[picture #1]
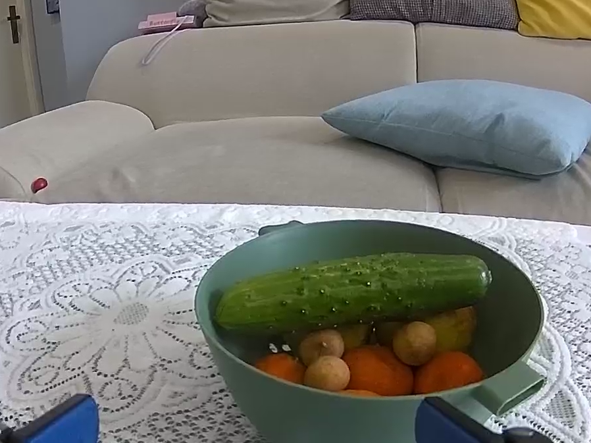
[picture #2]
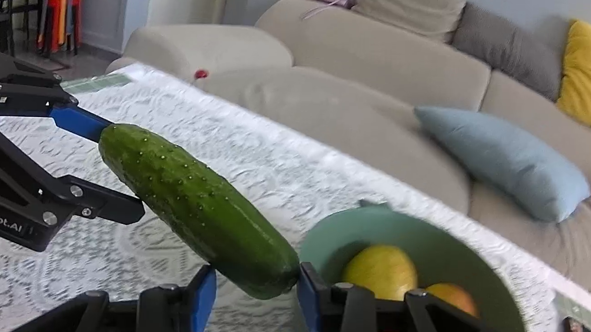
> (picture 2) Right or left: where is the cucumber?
left
